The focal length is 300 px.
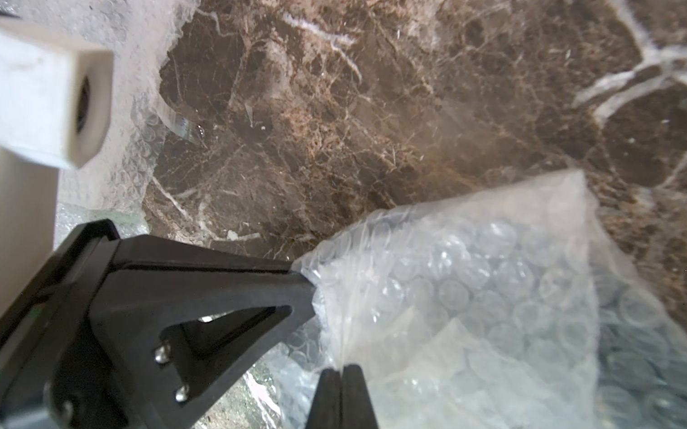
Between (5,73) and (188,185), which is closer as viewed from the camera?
(5,73)

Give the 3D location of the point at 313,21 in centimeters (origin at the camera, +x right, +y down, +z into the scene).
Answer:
(-1.6, -9.6, 16.1)

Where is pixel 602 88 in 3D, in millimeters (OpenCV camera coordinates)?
(97, -44, 114)

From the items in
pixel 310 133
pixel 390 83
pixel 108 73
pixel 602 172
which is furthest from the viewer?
pixel 310 133

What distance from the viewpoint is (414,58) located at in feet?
0.464

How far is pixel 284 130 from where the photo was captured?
0.176 metres

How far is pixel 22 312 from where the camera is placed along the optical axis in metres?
0.094

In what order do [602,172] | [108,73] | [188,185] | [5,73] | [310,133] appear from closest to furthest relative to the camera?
1. [5,73]
2. [108,73]
3. [602,172]
4. [310,133]
5. [188,185]

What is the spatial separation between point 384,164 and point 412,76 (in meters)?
0.040

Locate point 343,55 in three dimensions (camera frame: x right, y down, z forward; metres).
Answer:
(0.000, -0.077, 0.156)

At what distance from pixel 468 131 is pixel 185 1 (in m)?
0.192

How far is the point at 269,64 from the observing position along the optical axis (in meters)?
0.176

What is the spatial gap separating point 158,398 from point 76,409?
0.115 ft

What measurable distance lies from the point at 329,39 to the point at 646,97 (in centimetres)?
13.4

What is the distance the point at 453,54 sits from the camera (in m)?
0.134

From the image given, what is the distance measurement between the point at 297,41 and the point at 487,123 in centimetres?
10.8

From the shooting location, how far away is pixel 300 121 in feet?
0.562

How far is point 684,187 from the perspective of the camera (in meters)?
0.108

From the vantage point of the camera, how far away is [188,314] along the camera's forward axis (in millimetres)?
107

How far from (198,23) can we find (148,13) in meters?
0.044

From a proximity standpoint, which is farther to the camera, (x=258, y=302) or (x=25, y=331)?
(x=258, y=302)

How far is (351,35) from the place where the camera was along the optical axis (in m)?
0.153

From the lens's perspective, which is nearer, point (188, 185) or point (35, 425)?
point (35, 425)
